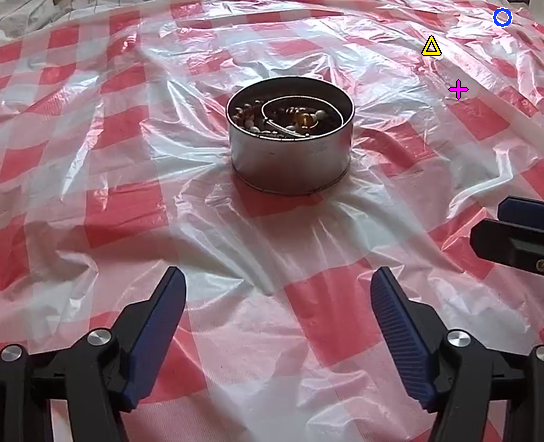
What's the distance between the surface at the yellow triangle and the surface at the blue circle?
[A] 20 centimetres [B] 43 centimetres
[B] 43 centimetres
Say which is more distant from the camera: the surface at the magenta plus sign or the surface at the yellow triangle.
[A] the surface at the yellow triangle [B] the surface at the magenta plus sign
[A] the surface at the yellow triangle
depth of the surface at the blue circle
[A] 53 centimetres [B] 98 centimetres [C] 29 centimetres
[A] 53 centimetres
